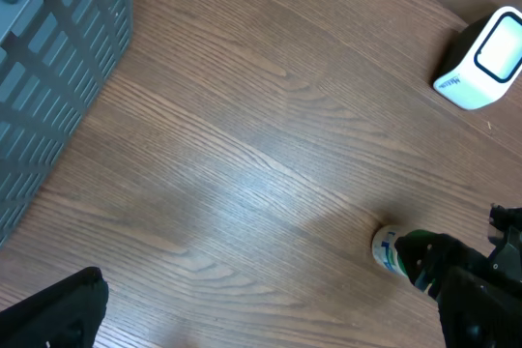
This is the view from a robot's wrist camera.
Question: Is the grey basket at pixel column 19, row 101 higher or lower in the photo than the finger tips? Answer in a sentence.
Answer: In the photo, the grey basket at pixel column 19, row 101 appears higher than the finger tips.

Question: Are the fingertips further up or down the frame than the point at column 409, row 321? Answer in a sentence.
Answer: The fingertips are further up in the frame.

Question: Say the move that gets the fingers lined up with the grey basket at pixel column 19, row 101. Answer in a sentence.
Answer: I'd say 15.7 centimeters to the left and 2.5 centimeters up.

